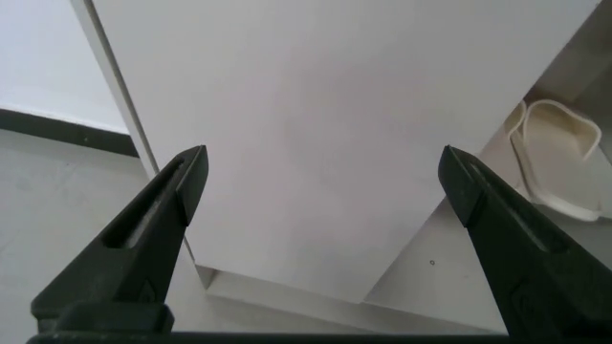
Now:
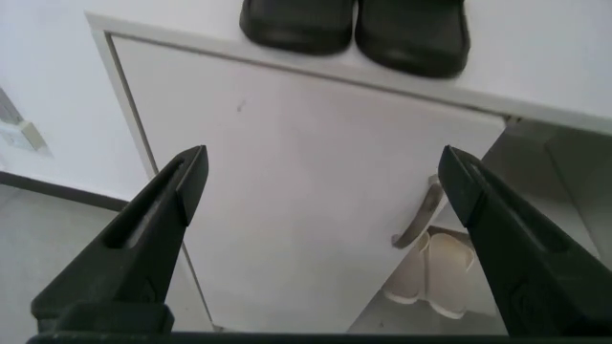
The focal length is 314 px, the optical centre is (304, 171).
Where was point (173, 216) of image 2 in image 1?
on the gripper
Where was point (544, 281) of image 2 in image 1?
on the gripper
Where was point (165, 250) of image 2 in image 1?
on the gripper
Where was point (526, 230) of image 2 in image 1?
on the gripper
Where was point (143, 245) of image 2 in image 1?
on the gripper
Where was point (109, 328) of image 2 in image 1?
on the gripper
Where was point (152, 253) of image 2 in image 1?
on the gripper
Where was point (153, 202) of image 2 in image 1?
on the gripper
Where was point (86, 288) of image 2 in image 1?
on the gripper
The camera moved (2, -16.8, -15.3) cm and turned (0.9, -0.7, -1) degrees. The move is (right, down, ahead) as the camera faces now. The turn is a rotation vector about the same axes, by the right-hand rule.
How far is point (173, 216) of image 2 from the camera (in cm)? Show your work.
Same point in image 1: it moves with the camera, so can't triangulate
Estimated depth ~ 9.4 cm
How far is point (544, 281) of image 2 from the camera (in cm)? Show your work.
Same point in image 1: it moves with the camera, so can't triangulate
Estimated depth ~ 7.0 cm
